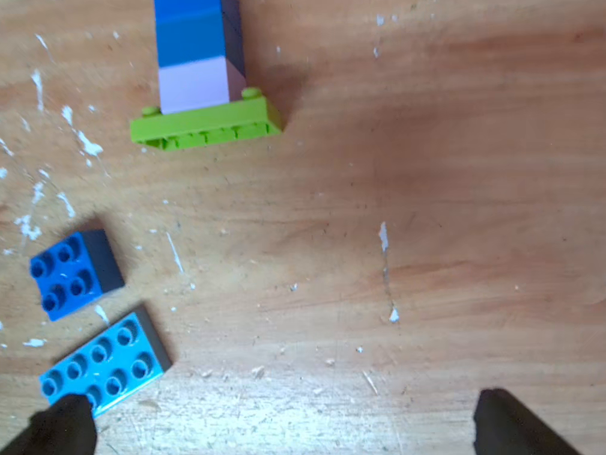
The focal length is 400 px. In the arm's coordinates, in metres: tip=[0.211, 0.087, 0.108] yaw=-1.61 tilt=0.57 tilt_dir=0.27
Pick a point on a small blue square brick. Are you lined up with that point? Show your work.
Small blue square brick: pixel (75, 275)
Spot straight below the gripper: (326, 314)
Error right in the image ≈ -0.118 m
Error up in the image ≈ 0.016 m
Image right, in the arm's axes = (cos(yaw), sin(yaw)) = (cos(-1.61), sin(-1.61)) = (-0.039, -0.999)
Image up, in the arm's axes = (-sin(yaw), cos(yaw)) = (0.999, -0.039)
Move = error right × image right + error up × image up = -0.118 × (-0.039, -0.999) + 0.016 × (0.999, -0.039) = (0.021, 0.117) m
Target = tip + move = (0.211, 0.087) + (0.021, 0.117) = (0.232, 0.204) m
Distance to move = √(0.021² + 0.117²) = 0.119 m
Lined up (within 0.02 m)? 0.119 ≥ 0.02, so no
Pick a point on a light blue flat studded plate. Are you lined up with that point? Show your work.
Light blue flat studded plate: pixel (105, 368)
Spot straight below the gripper: (326, 314)
Error right in the image ≈ -0.109 m
Error up in the image ≈ -0.027 m
Image right, in the arm's axes = (cos(yaw), sin(yaw)) = (cos(-1.61), sin(-1.61)) = (-0.039, -0.999)
Image up, in the arm's axes = (-sin(yaw), cos(yaw)) = (0.999, -0.039)
Move = error right × image right + error up × image up = -0.109 × (-0.039, -0.999) + (-0.027) × (0.999, -0.039) = (-0.023, 0.110) m
Target = tip + move = (0.211, 0.087) + (-0.023, 0.110) = (0.188, 0.197) m
Distance to move = √((-0.023)² + 0.110²) = 0.112 m
Lined up (within 0.02 m)? 0.112 ≥ 0.02, so no
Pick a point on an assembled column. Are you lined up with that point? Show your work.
Assembled column: pixel (196, 18)
Spot straight below the gripper: (326, 314)
Error right in the image ≈ -0.054 m
Error up in the image ≈ 0.125 m
Image right, in the arm's axes = (cos(yaw), sin(yaw)) = (cos(-1.61), sin(-1.61)) = (-0.039, -0.999)
Image up, in the arm's axes = (-sin(yaw), cos(yaw)) = (0.999, -0.039)
Move = error right × image right + error up × image up = -0.054 × (-0.039, -0.999) + 0.125 × (0.999, -0.039) = (0.127, 0.049) m
Target = tip + move = (0.211, 0.087) + (0.127, 0.049) = (0.338, 0.136) m
Distance to move = √(0.127² + 0.049²) = 0.136 m
Lined up (within 0.02 m)? 0.136 ≥ 0.02, so no
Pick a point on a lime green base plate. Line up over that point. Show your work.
Lime green base plate: pixel (206, 125)
Spot straight below the gripper: (326, 314)
Error right in the image ≈ -0.048 m
Error up in the image ≈ 0.080 m
Image right, in the arm's axes = (cos(yaw), sin(yaw)) = (cos(-1.61), sin(-1.61)) = (-0.039, -0.999)
Image up, in the arm's axes = (-sin(yaw), cos(yaw)) = (0.999, -0.039)
Move = error right × image right + error up × image up = -0.048 × (-0.039, -0.999) + 0.080 × (0.999, -0.039) = (0.082, 0.045) m
Target = tip + move = (0.211, 0.087) + (0.082, 0.045) = (0.293, 0.132) m
Distance to move = √(0.082² + 0.045²) = 0.094 m
Lined up before moving (within 0.02 m)? 0.094 ≥ 0.02, so no
